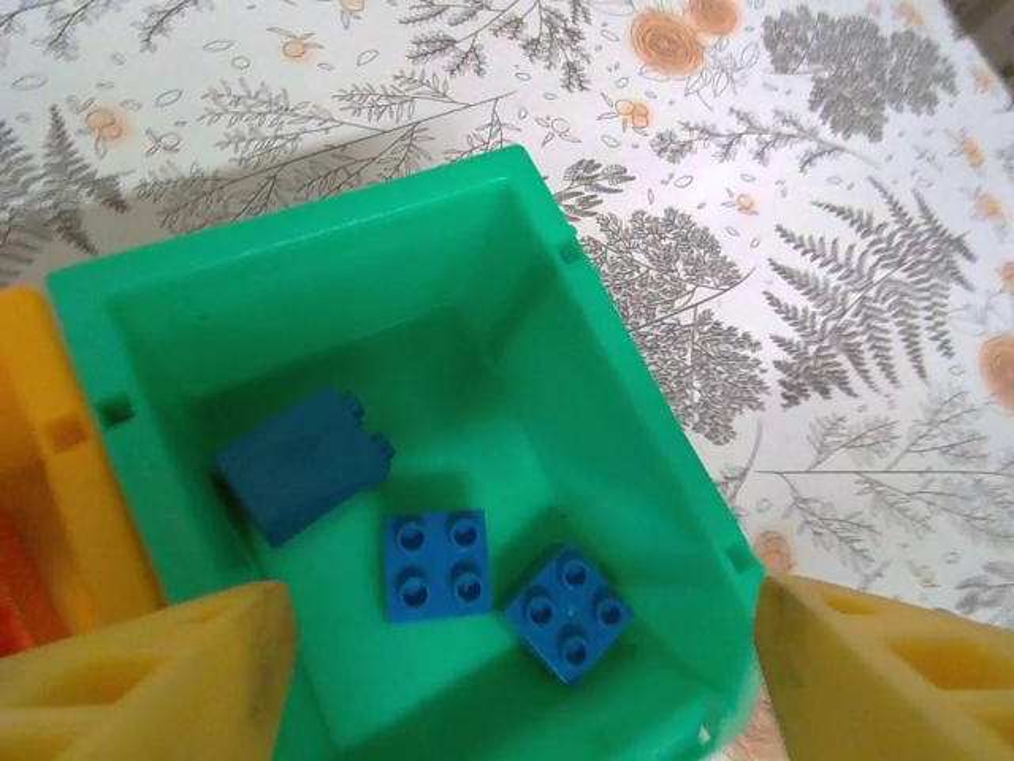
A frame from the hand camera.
**Question:** quick depth q: does the orange-yellow bin at column 60, row 498 need to go farther from the cam or closer to the cam to get to the blue square brick at column 567, row 614?
1. farther 2. closer
**Answer:** 1. farther

**Question:** To get to the orange-yellow bin at column 60, row 498 in this view, which way must the blue lego at column 293, row 468 slide, left or right?
1. left 2. right
**Answer:** 1. left

**Question:** Tell me if the orange-yellow bin at column 60, row 498 is up or down from the blue square brick at column 567, row 614 in this photo.
1. down 2. up
**Answer:** 2. up

**Question:** To end up at the orange-yellow bin at column 60, row 498, should the blue square brick at column 567, row 614 be nudged left or right?
1. left 2. right
**Answer:** 1. left

**Question:** Ignoring horizontal offset, is the blue lego at column 293, row 468 down or up from the blue square brick at column 567, row 614 in the frame?
1. up 2. down
**Answer:** 1. up

**Question:** Considering only width, is the blue lego at column 293, row 468 too wide to pass between fingers opened to 2 centimetres?
1. No 2. Yes
**Answer:** 2. Yes

**Question:** Does the width of the blue square brick at column 567, row 614 fall short of 7 centimetres?
1. No 2. Yes
**Answer:** 2. Yes

